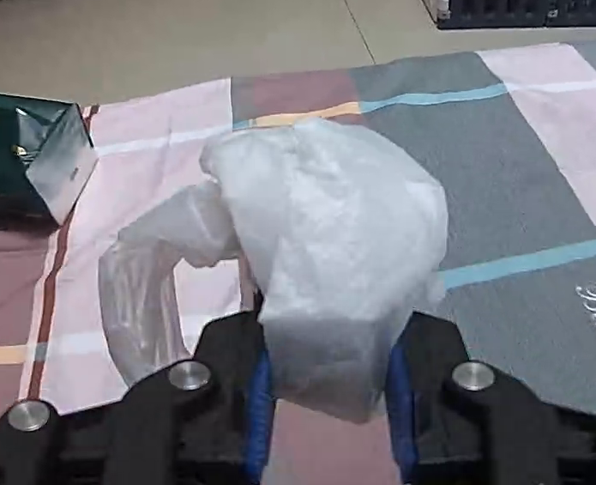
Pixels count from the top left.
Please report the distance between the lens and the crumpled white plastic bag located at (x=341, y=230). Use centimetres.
9.4 cm

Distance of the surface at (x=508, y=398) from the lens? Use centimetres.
7.4 cm

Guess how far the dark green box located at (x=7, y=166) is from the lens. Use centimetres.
37.5 cm

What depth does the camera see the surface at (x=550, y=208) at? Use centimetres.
38.7 cm

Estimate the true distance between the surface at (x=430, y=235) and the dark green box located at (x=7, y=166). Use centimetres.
38.2 cm

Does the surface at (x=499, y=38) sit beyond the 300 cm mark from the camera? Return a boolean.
false

